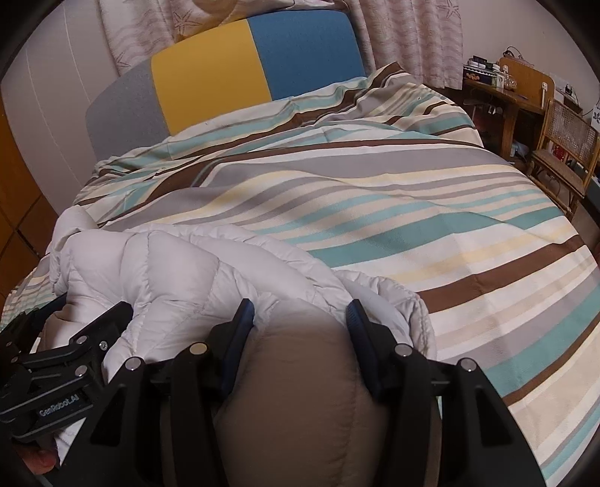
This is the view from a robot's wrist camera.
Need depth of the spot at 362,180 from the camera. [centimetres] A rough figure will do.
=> 20
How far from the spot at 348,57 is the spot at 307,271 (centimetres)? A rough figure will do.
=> 89
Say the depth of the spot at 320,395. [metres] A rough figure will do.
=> 0.08
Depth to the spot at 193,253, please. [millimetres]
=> 122
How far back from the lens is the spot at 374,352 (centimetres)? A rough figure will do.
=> 7
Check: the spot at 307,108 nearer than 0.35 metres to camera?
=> no
